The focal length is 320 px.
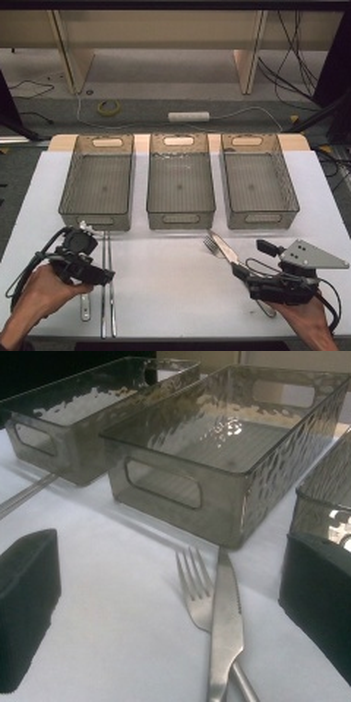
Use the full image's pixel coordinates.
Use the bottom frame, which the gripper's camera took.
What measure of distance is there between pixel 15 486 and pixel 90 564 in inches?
7.23

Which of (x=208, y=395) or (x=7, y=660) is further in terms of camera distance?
(x=208, y=395)

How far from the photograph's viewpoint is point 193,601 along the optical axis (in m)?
0.239

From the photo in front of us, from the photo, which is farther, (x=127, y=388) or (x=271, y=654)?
(x=127, y=388)

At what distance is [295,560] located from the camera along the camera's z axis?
0.094 m

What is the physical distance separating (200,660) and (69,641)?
91 mm

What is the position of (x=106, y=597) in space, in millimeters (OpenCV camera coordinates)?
(-55, 56, 245)

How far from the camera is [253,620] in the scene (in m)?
0.227

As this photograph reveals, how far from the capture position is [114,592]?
0.248 m

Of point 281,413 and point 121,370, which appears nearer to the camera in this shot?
point 281,413

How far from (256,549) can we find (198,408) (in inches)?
9.02

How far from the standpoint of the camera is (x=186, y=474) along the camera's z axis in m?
0.253

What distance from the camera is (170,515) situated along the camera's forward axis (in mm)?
298

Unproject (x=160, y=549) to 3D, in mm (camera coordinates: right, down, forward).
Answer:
(-14, 20, 284)

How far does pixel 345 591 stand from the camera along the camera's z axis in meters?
0.078

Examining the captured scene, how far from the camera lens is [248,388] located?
0.458 metres

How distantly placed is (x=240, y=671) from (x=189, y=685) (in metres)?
0.032
